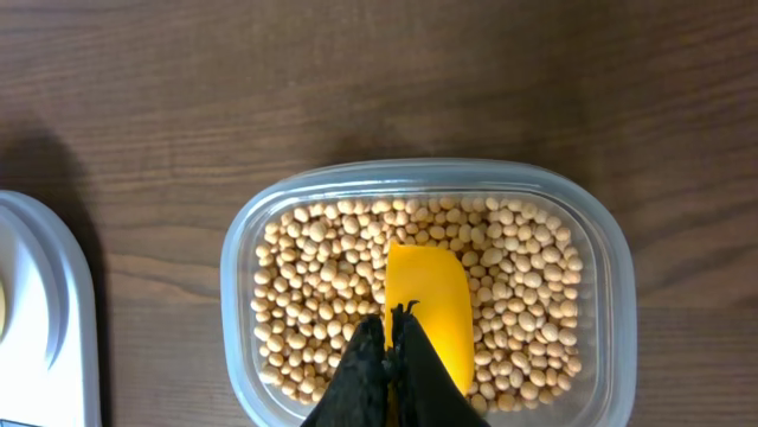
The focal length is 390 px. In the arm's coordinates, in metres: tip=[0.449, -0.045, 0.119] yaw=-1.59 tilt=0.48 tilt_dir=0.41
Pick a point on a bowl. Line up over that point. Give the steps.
Bowl: at (596, 405)
Going straight down, the gripper lands at: (423, 274)
Error right in the image ≈ 0.070 m
Error up in the image ≈ -0.035 m
Image right, in the arm's axes = (cos(yaw), sin(yaw)) = (cos(-1.59), sin(-1.59)) = (-0.019, -1.000)
Image up, in the arm's axes = (-sin(yaw), cos(yaw)) = (1.000, -0.019)
Move = error right × image right + error up × image up = 0.070 × (-0.019, -1.000) + (-0.035) × (1.000, -0.019) = (-0.036, -0.069) m
New position = tip + move = (0.449, -0.045) + (-0.036, -0.069) = (0.413, -0.114) m
Length of the move = √((-0.036)² + (-0.069)²) = 0.078 m
Lined up to begin with (within 0.02 m)? 0.078 ≥ 0.02, so no
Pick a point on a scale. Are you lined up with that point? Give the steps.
Scale: at (49, 336)
Going straight down, the gripper lands at: (423, 274)
Error right in the image ≈ -0.234 m
Error up in the image ≈ -0.044 m
Image right, in the arm's axes = (cos(yaw), sin(yaw)) = (cos(-1.59), sin(-1.59)) = (-0.019, -1.000)
Image up, in the arm's axes = (-sin(yaw), cos(yaw)) = (1.000, -0.019)
Move = error right × image right + error up × image up = -0.234 × (-0.019, -1.000) + (-0.044) × (1.000, -0.019) = (-0.040, 0.235) m
New position = tip + move = (0.449, -0.045) + (-0.040, 0.235) = (0.409, 0.190) m
Length of the move = √((-0.040)² + 0.235²) = 0.238 m
Lined up (within 0.02 m)? 0.238 ≥ 0.02, so no
